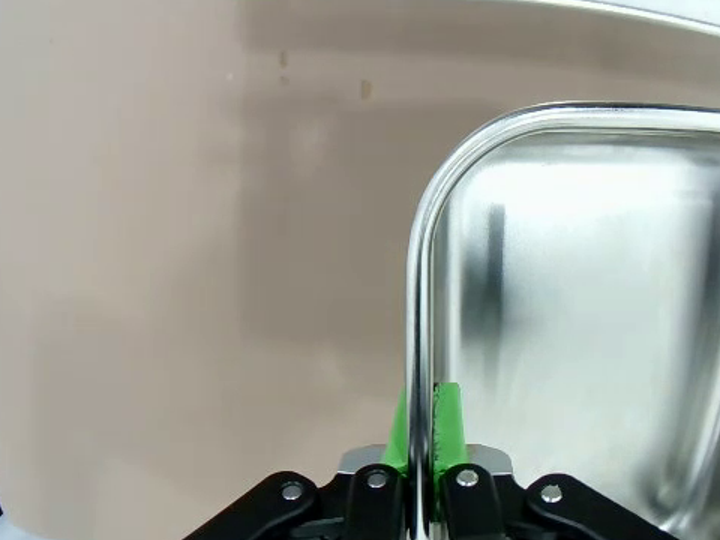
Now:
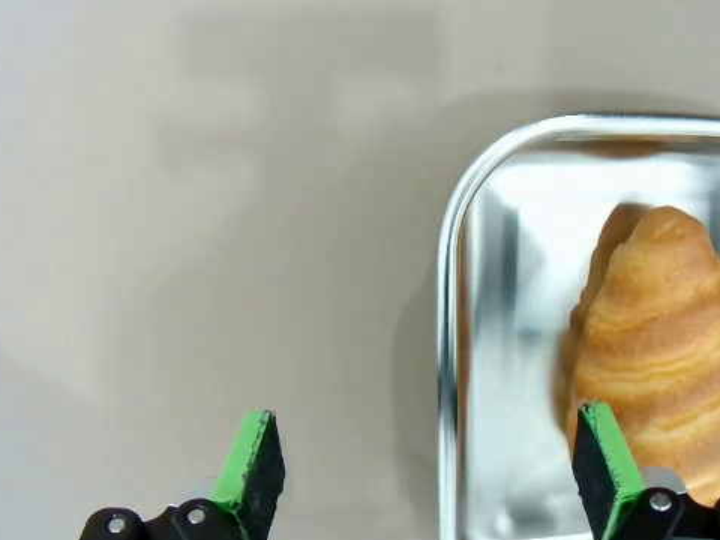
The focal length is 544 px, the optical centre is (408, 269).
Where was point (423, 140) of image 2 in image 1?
[364, 185]
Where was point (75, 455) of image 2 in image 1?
[182, 371]
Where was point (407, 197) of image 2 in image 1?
[359, 211]
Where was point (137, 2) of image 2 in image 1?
[228, 126]
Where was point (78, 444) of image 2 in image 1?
[186, 363]
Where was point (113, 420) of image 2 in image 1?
[210, 343]
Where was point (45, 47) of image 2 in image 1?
[179, 146]
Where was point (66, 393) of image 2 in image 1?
[182, 330]
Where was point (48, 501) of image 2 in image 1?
[157, 411]
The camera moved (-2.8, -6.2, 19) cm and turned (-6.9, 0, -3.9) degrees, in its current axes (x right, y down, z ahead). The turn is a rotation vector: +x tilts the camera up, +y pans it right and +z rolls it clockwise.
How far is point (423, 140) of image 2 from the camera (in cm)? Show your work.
In image 1: (364, 185)
Lens distortion: small
With the camera's turn undone = (364, 185) rotated by (6.9, 0, 3.9) degrees = (371, 113)
Disparity in x = 371 − 423 = -52 px
Pixels from centre = 371 − 408 = -37 px
Depth = (focal length × move right − pixels from centre × move ahead) ÷ disparity = (544 × (-2.8) − (-37) × 19) ÷ (-52) = (-1523.2 − (-703)) ÷ (-52) = -820.2 ÷ (-52) = 15.8 cm
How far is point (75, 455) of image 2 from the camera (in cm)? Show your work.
In image 1: (182, 371)
Lens distortion: too large to triangulate
Estimated depth ≈ 19.5 cm
